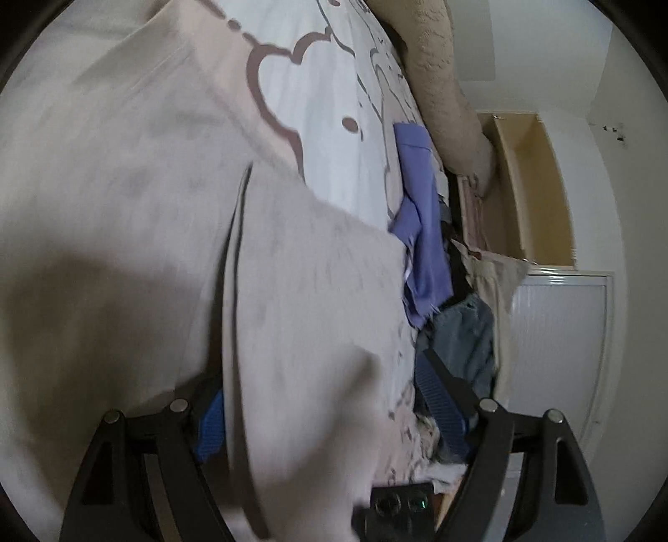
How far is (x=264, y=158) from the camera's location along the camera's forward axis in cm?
13.6

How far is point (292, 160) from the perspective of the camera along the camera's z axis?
0.159 m

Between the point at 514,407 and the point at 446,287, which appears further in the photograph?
the point at 514,407

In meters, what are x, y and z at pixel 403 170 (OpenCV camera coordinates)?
(0.123, -0.198, 0.397)

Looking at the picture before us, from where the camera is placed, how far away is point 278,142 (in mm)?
146

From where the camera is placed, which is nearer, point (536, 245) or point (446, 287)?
point (446, 287)

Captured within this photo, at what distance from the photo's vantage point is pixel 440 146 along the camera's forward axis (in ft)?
2.635

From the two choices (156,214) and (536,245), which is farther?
(536,245)

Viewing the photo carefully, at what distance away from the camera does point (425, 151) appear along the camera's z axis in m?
0.383

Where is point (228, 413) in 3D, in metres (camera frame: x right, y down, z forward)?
(-0.039, 0.049, 0.083)

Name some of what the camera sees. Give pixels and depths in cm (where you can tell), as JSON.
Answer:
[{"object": "purple garment", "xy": [417, 233], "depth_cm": 40.3}, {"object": "wooden shelf", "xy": [538, 187], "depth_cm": 92.8}, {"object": "beige sweatshirt", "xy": [125, 208], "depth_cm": 7.0}, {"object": "fuzzy beige blanket roll", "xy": [443, 84], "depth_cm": 51.2}, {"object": "door", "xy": [559, 354]}]

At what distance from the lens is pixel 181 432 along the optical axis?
5.8 cm

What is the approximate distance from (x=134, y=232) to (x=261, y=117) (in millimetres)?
105

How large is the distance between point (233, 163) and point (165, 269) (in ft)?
0.214

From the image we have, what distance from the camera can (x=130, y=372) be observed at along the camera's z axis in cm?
7.1

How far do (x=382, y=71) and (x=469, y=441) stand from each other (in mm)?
561

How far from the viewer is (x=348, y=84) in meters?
0.234

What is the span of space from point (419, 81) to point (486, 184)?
78.0cm
